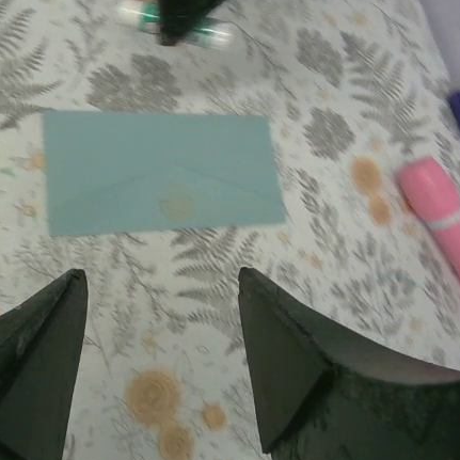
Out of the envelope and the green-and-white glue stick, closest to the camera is the green-and-white glue stick.
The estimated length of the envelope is 21.8 centimetres.
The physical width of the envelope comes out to 10.7 centimetres.
